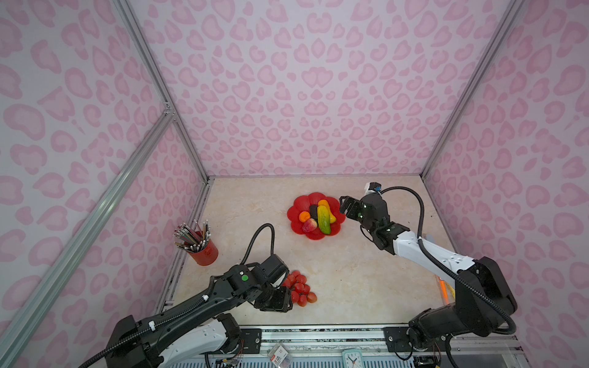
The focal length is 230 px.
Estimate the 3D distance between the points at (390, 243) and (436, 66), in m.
0.710
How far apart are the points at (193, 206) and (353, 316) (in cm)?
90.0
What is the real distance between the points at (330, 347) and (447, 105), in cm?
103.9
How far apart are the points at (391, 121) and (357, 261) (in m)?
0.631
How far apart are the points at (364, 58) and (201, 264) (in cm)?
101.1
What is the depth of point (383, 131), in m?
1.068
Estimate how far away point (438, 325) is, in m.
0.580
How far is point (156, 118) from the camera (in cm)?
88.5
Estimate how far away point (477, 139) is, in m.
0.907
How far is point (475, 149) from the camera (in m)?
0.921
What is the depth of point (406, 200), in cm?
114.3
